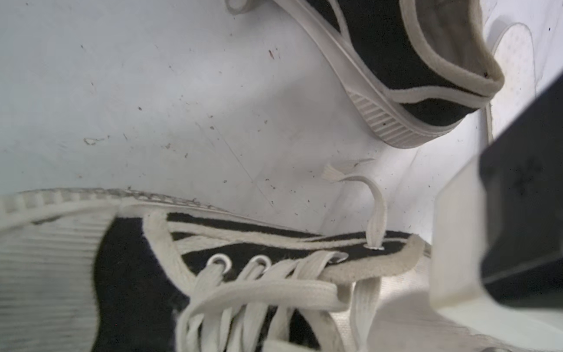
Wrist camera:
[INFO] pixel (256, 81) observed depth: 18.2 centimeters
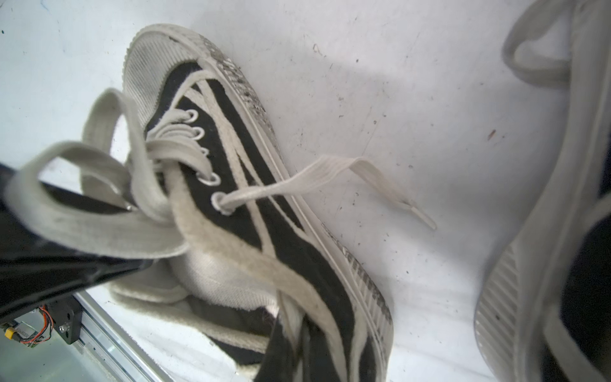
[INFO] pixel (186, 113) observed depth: 10.8 centimeters
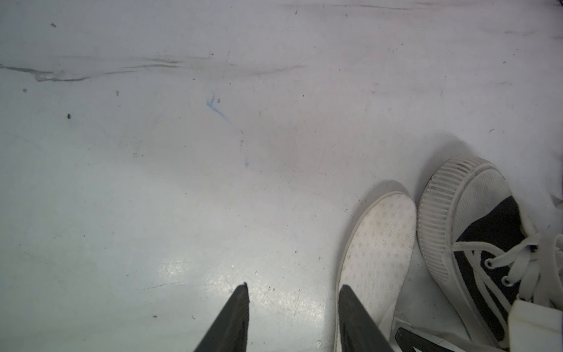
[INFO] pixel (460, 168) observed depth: 17.8 centimeters
